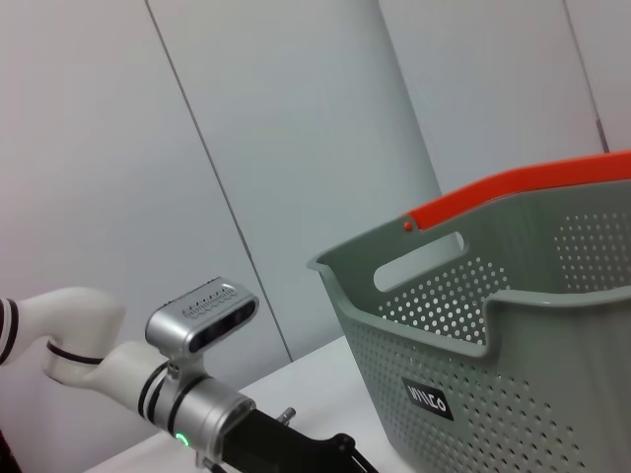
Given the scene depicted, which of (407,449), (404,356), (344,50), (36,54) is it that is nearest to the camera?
(404,356)

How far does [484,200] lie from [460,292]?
0.330 ft

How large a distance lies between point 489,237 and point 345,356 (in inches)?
12.12

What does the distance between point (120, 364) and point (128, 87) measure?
44.3cm

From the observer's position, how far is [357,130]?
95.5 cm

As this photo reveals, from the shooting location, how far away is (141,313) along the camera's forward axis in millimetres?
864

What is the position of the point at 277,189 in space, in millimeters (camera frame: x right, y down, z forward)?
(-67, -76, 920)

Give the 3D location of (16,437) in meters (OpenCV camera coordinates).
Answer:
(-0.414, 0.270, 0.818)

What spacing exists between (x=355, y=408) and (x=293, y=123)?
0.45 metres

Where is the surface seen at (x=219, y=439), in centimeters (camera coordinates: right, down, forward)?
(-8.3, 16.4, 49.3)

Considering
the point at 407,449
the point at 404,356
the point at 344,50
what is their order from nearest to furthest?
the point at 404,356
the point at 407,449
the point at 344,50

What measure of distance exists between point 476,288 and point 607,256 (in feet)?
0.44

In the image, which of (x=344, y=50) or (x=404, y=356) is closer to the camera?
(x=404, y=356)

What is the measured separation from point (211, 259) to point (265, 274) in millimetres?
87

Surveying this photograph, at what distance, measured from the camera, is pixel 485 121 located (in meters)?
0.77

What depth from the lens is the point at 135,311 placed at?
0.86 m

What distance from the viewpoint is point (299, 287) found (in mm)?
943

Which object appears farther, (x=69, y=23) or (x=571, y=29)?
(x=69, y=23)

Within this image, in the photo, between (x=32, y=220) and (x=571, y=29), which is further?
(x=32, y=220)

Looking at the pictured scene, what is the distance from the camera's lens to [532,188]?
0.61 meters

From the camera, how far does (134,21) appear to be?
0.84 m

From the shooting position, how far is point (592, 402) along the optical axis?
0.903 feet

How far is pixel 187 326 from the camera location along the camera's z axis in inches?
19.43
